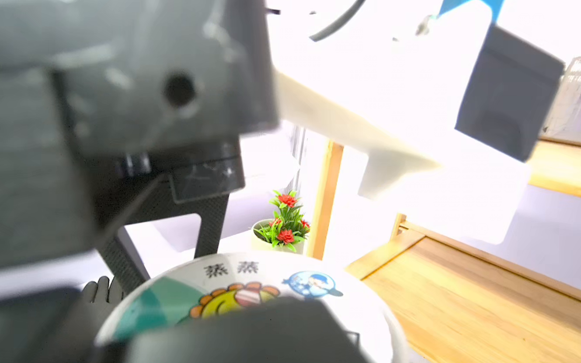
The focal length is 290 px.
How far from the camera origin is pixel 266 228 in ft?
1.753

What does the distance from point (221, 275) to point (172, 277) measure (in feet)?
0.055

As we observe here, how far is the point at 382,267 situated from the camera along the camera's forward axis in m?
0.352

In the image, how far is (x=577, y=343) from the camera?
0.289 meters

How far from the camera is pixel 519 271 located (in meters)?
0.382

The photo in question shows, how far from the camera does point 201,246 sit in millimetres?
124

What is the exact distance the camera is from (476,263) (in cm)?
39.4

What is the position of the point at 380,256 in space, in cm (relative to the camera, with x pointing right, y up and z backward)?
(10.4, -8.4, -36.6)

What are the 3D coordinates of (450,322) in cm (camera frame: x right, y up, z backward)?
(14.1, -11.9, -28.4)

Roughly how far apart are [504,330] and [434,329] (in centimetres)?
6.7

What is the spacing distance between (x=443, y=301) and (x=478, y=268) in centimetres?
10.2

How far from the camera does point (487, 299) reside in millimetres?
328

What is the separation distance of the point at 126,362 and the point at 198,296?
0.128 ft

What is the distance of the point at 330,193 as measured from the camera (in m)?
0.294

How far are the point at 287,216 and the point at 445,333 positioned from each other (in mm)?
298

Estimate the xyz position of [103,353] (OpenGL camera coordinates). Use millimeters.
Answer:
(-35, -30, -49)

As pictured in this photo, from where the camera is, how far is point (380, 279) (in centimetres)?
32.6

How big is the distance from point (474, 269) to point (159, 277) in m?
0.393
